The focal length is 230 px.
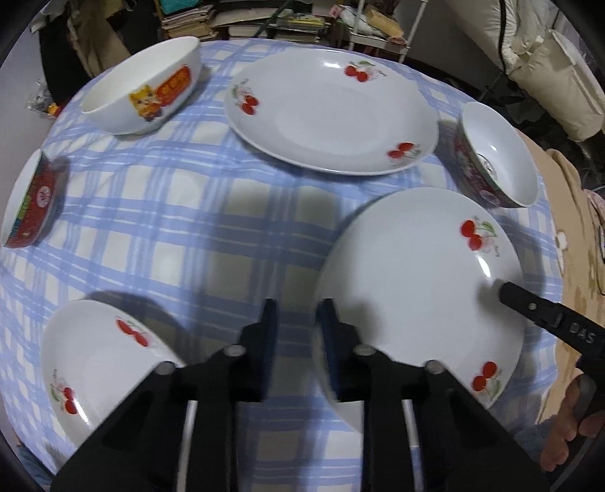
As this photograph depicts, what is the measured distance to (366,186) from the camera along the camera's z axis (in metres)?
0.170

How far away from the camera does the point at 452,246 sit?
0.162 m

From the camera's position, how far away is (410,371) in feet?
0.224

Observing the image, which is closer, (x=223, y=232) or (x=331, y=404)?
(x=331, y=404)

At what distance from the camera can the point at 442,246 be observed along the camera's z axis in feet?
0.531

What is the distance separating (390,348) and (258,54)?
33.5 cm

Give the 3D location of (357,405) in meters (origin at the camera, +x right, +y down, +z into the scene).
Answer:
(0.033, 0.090, 0.106)

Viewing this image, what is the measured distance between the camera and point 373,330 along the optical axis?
0.145m

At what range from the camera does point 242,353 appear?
2.97 inches

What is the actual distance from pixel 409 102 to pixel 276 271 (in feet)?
0.677

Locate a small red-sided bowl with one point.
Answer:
[30,200]

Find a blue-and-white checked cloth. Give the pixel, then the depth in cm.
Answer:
[181,211], 15.4 cm

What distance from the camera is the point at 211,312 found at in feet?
0.459

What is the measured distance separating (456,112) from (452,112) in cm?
1.0

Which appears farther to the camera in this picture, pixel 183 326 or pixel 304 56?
pixel 304 56

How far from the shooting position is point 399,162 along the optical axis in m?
0.158

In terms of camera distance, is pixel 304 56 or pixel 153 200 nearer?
pixel 153 200

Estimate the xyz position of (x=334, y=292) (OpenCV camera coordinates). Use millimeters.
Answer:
(21, 28, 138)

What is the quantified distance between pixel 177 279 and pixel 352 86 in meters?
0.248

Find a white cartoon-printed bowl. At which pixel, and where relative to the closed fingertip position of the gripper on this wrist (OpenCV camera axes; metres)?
(148, 90), offset (-0.118, -0.156, -0.008)
